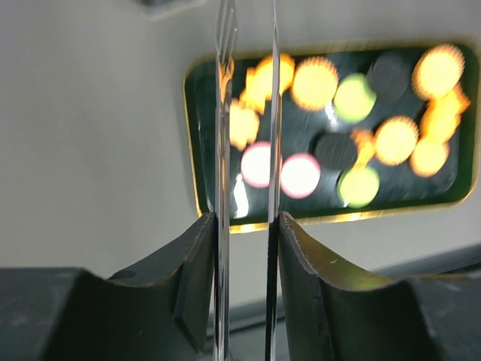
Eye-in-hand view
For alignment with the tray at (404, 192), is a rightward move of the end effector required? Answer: yes
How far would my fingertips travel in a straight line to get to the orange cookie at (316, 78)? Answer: Around 21.0 cm, I'd say.
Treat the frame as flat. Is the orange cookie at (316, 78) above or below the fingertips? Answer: In the frame, the orange cookie at (316, 78) is above the fingertips.
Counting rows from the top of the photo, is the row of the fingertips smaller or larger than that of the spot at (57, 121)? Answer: The row number is larger for the fingertips.
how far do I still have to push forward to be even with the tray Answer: 13.3 cm.
